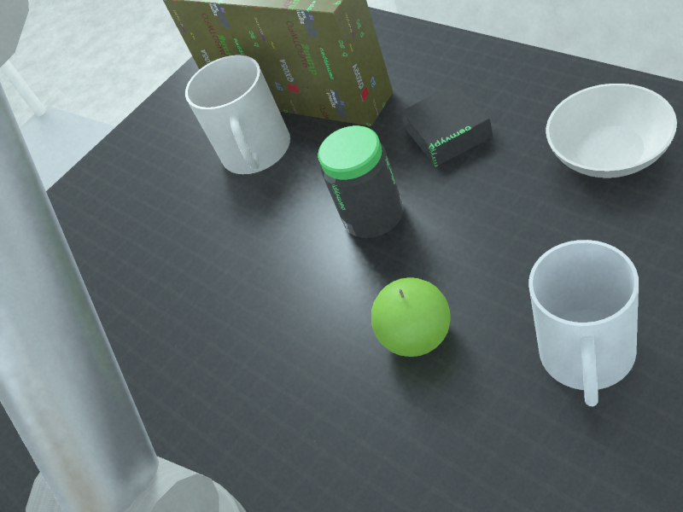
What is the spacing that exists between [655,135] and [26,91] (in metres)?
1.462

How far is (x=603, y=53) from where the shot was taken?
47.99 inches

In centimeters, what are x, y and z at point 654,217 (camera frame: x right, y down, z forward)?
(29.7, -3.7, 73.3)

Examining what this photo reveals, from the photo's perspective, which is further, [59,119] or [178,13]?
[59,119]

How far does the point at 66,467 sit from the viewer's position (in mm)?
484

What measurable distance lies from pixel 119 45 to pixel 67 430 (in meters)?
2.589

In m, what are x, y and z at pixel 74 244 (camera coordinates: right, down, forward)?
(-0.325, -0.014, 0.939)

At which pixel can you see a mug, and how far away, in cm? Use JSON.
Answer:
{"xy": [586, 297], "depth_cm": 67.4}

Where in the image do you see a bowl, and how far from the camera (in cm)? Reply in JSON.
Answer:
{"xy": [611, 130], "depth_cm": 80.8}

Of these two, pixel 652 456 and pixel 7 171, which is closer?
pixel 7 171

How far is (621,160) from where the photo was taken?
30.73 inches

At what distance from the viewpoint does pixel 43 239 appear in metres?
0.413

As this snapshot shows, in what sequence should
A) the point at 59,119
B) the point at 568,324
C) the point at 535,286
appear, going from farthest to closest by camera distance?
1. the point at 59,119
2. the point at 535,286
3. the point at 568,324

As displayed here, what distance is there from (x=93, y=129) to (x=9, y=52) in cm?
144.7

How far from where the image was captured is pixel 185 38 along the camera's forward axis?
3.135 feet

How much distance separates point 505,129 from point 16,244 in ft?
1.944

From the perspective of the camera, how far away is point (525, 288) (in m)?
0.724

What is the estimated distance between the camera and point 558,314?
2.256 ft

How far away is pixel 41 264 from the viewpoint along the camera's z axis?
0.414 m
